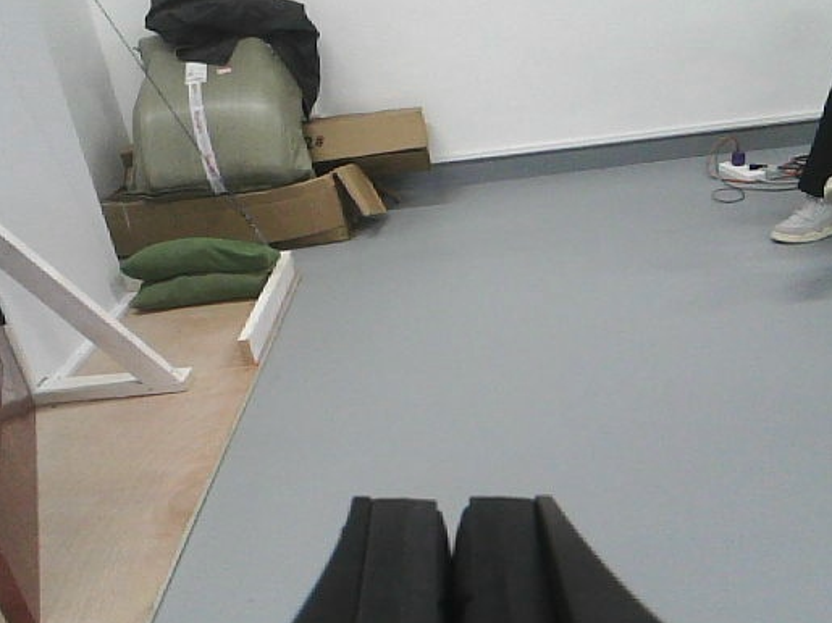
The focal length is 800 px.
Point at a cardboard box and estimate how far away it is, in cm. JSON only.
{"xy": [385, 142], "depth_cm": 307.1}
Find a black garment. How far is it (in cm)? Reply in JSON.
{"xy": [202, 18], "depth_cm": 285.8}
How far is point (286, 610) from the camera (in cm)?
135.2
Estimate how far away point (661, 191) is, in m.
3.058
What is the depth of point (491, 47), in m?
3.193
